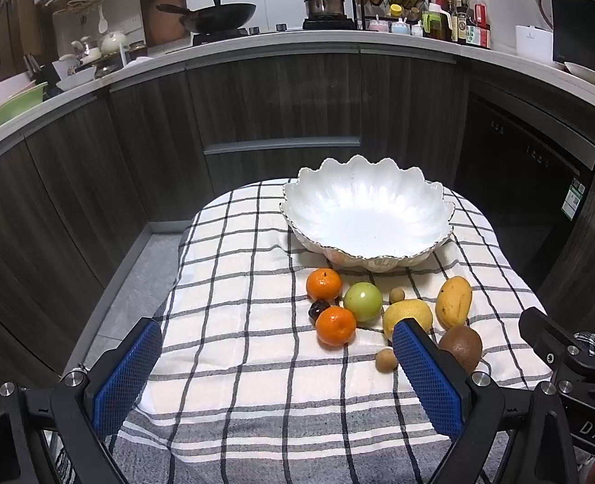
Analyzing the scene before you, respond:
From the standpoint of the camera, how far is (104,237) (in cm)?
91.5

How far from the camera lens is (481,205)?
2.672ft

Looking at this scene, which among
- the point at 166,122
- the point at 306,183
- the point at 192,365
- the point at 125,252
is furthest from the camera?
the point at 125,252

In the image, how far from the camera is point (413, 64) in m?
0.76

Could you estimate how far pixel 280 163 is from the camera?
1.04m

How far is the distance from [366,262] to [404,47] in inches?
31.74

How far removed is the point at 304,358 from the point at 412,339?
239mm

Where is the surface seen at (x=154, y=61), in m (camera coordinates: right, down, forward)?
(-0.490, -0.639, 0.741)

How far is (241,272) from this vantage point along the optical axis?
0.42 meters

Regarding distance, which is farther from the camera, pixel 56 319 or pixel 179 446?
pixel 56 319

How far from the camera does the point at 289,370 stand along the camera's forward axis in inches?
11.69

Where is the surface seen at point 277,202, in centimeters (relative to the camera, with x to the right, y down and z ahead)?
(-3.9, -7.9, 56.3)

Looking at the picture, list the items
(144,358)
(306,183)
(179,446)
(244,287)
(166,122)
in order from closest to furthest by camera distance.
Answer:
(144,358), (179,446), (244,287), (306,183), (166,122)

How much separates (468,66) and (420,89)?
0.21 m

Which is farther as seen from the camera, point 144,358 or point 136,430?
point 136,430

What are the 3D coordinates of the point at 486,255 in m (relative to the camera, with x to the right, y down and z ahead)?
(0.333, 0.023, 0.411)

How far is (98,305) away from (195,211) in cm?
59.3

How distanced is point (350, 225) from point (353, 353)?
0.24 m

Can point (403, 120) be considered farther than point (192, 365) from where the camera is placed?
Yes

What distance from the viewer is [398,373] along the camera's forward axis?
11.06 inches

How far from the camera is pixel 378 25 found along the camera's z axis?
86.8 centimetres

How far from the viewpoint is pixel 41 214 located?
58.7 centimetres

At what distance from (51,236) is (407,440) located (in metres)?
1.01
